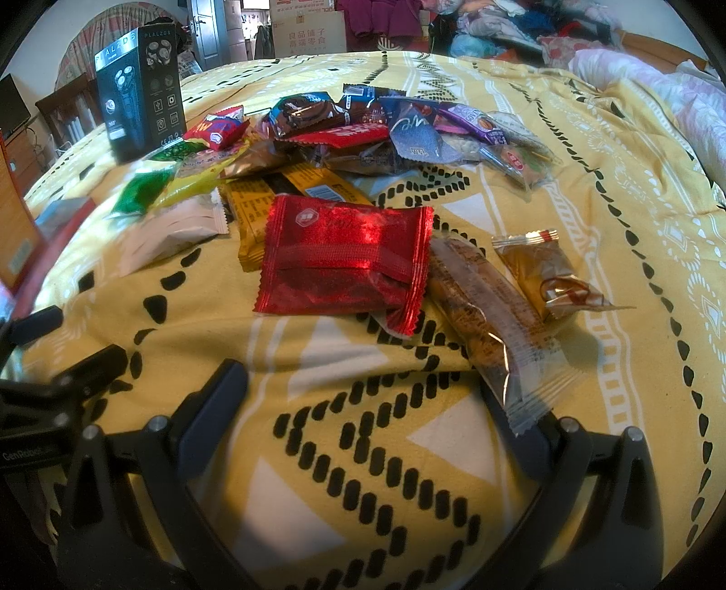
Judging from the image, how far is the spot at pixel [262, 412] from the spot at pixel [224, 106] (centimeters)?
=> ~47.3cm
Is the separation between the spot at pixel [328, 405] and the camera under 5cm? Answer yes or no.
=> no
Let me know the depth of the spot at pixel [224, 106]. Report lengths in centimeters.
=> ~35.1cm
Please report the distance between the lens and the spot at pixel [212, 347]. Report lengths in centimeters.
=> ~10.5cm
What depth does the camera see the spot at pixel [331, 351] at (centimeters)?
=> ~10.5cm
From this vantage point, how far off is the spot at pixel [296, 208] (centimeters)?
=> ~12.4cm
